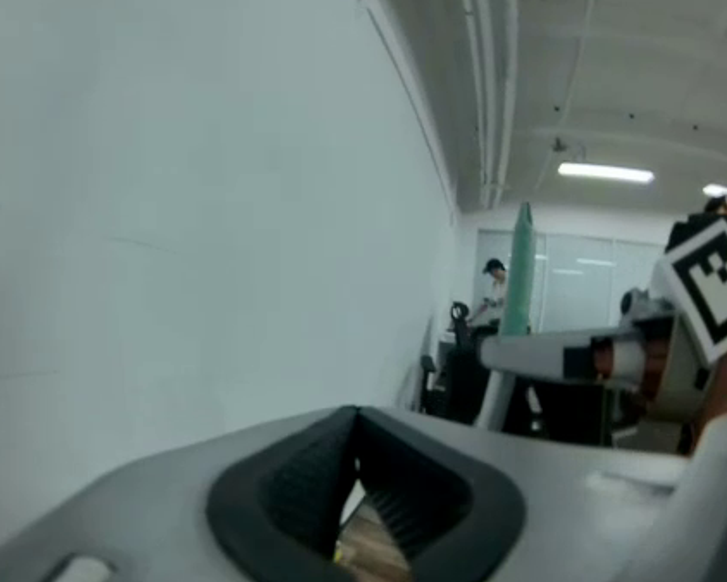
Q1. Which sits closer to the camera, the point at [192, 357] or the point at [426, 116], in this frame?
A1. the point at [192, 357]

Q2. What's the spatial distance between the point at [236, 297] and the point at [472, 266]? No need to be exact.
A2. 3981 mm

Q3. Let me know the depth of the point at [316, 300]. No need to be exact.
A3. 625 mm

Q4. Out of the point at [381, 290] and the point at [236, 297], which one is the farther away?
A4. the point at [381, 290]

